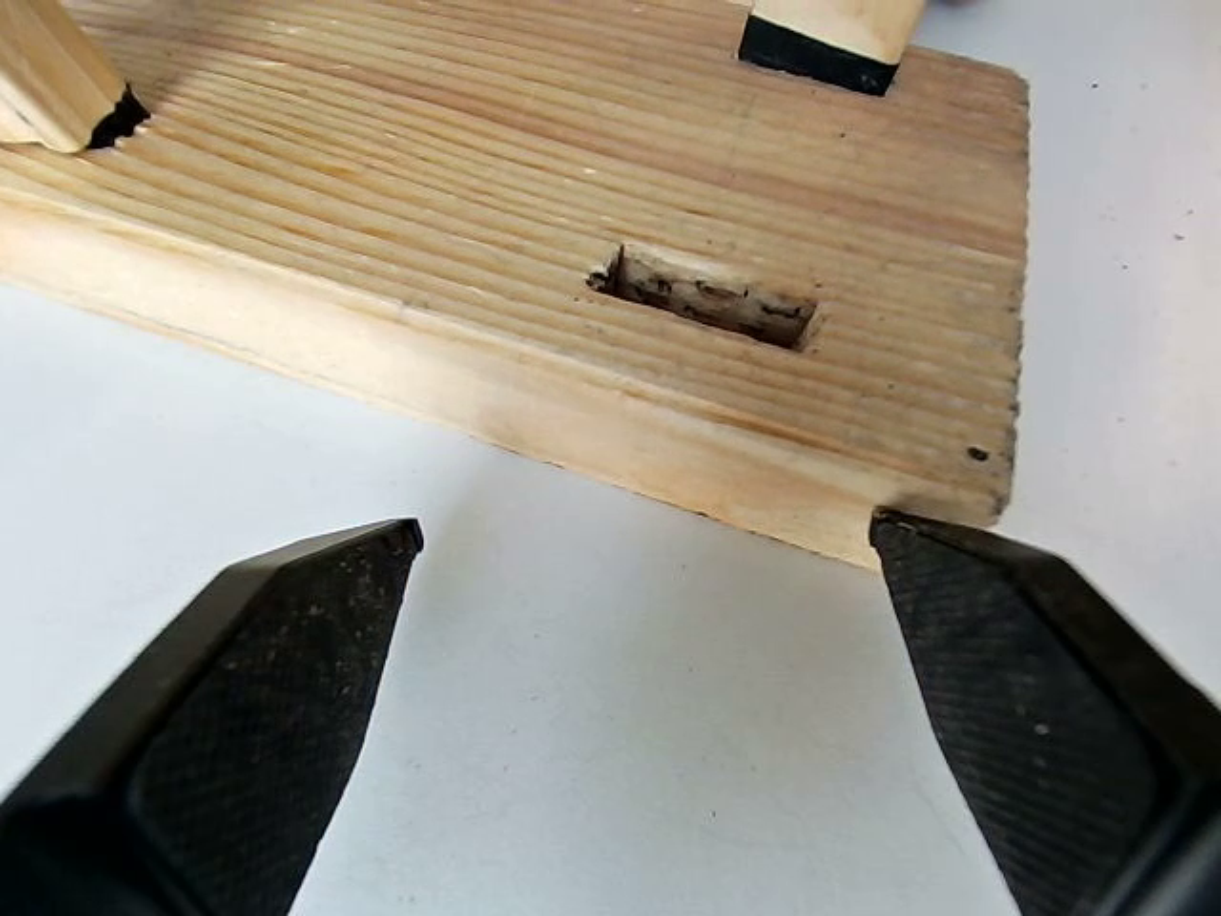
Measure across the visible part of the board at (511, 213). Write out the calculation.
Physical size ~ 17.6 cm
Opposite edges: (144, 124), (1019, 337)
Size in the image = sqrt((1019 - 144)**2 + (337 - 124)**2) = 901 px
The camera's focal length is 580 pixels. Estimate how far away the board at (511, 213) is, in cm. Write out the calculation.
Depth = focal length * physical size / size in the image = 580 * 17.6 / 901 = 11.3 cm
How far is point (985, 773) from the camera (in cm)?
6.7
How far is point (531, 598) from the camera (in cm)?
10.7
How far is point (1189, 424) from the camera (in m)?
0.128
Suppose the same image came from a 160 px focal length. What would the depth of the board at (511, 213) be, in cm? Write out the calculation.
Depth = focal length * physical size / size in the image = 160 * 17.6 / 901 = 3.1 cm
